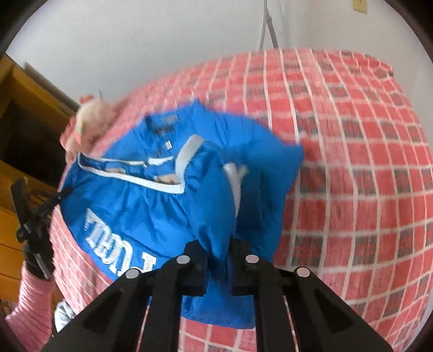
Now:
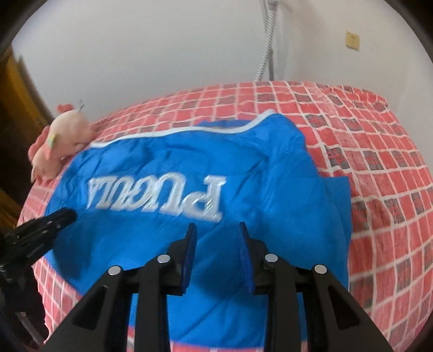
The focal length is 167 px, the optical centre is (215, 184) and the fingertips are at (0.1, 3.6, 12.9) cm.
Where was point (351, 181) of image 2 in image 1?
[315, 147]
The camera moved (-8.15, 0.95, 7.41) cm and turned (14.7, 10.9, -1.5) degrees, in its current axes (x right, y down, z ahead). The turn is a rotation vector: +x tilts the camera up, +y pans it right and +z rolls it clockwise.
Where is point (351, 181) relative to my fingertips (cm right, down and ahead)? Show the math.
Match in image 1: (315, 147)
Lens distortion: too large to triangulate
Estimated depth ≈ 17.9 cm
Right of the camera ≈ 19.3 cm
Down from the camera ≈ -0.4 cm
Offset = (right, down, depth) - fingertips = (19.3, -0.4, 17.9) - (0.1, 3.6, 12.9) = (19.2, -4.0, 5.0) cm
Between the fingers? no
